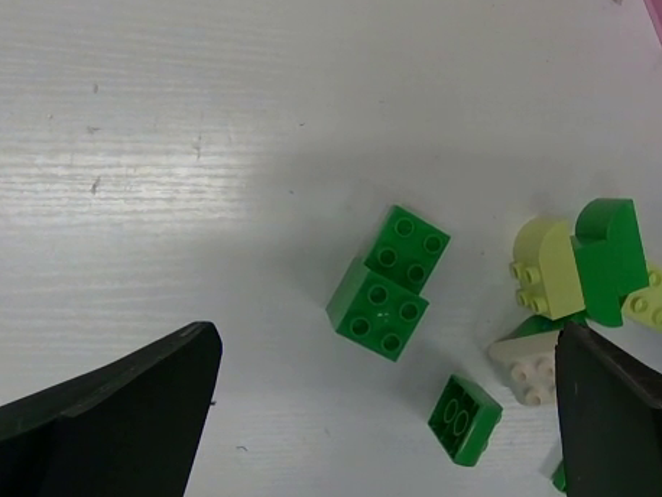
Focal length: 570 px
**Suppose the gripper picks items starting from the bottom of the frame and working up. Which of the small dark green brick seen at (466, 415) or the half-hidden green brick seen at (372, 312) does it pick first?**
the small dark green brick

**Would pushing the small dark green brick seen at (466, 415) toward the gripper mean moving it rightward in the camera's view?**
no

